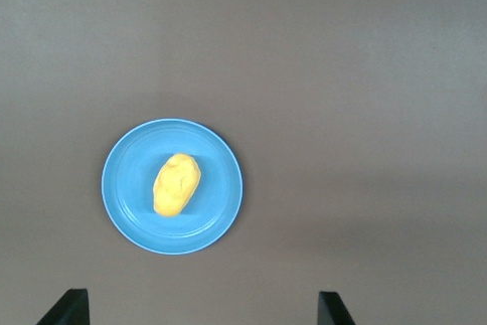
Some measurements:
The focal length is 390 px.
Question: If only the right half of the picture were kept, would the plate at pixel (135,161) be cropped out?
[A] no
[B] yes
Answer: [B] yes

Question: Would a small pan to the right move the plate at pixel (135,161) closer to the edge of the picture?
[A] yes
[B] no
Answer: [A] yes

